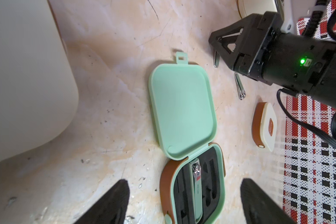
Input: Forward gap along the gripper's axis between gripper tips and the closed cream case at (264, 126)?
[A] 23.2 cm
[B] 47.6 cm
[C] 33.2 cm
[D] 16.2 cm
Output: A
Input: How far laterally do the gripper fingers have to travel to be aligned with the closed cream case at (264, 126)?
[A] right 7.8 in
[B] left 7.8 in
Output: A
